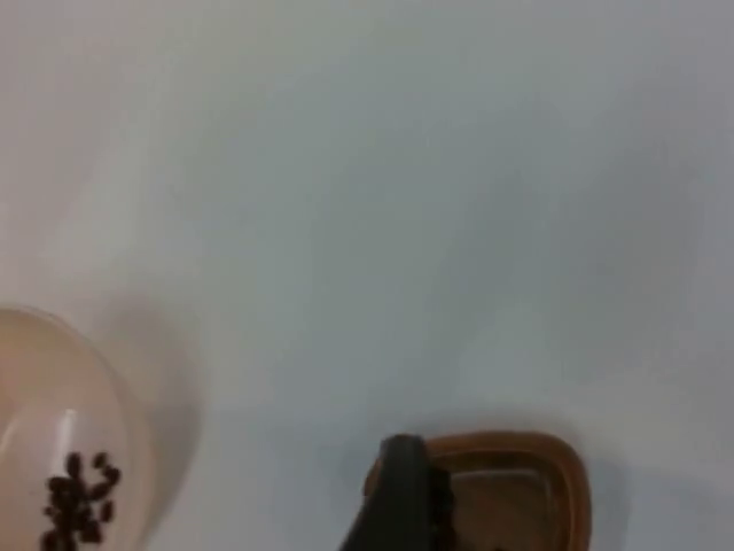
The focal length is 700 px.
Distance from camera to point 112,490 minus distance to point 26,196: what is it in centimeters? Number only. -5.4
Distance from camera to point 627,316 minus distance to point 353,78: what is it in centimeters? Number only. -5.4
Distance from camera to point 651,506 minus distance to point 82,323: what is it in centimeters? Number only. -7.6
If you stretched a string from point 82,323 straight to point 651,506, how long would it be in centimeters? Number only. 29.3
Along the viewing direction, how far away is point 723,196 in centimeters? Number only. 32.1
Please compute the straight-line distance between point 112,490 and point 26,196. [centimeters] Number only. 17.5
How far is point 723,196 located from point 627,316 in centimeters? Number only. 7.0
